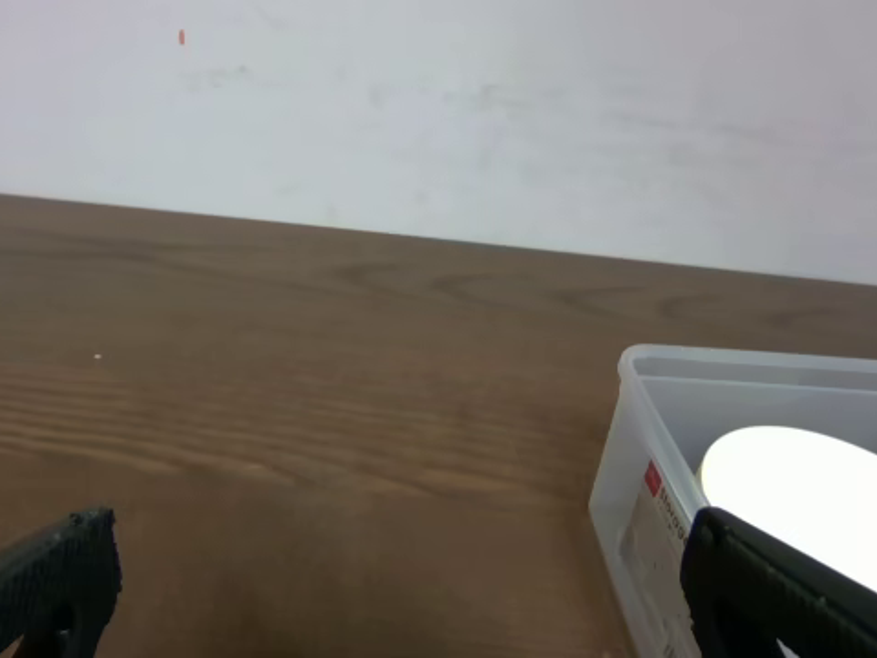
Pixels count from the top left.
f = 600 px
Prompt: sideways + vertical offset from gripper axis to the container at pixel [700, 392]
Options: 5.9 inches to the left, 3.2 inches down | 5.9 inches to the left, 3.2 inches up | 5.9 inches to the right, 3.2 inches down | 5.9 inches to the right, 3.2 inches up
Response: 5.9 inches to the right, 3.2 inches down

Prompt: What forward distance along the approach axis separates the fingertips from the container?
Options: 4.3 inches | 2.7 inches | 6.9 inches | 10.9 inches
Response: 6.9 inches

